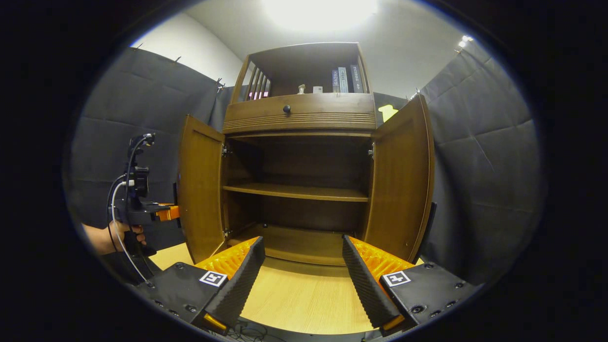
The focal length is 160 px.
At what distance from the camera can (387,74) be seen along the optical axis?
1.156 metres

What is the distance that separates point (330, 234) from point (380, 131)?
65.2 cm

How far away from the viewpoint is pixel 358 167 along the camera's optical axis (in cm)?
76.4

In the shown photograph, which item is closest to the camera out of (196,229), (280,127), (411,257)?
(411,257)

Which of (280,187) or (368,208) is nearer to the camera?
(368,208)

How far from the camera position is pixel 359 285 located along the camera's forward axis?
7.8 cm

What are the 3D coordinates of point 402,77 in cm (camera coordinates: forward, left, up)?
(111.0, -101.1, 109.3)

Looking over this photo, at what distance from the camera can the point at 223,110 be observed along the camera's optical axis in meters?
1.139

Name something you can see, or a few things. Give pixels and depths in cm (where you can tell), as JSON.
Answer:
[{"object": "shelf", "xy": [296, 191]}, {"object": "shoe cabinet", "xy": [298, 115], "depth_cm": 49.2}]

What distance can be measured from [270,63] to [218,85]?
2.451 ft

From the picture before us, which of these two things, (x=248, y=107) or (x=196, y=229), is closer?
(x=196, y=229)

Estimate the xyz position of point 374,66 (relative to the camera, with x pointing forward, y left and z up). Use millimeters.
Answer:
(1187, -746, 1253)

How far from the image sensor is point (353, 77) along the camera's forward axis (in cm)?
58.9

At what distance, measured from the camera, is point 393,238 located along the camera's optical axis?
251mm

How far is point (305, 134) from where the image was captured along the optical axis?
493 mm

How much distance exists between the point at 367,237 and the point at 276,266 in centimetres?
43.5

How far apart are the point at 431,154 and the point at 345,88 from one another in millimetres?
586

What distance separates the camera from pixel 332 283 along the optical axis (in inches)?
18.29
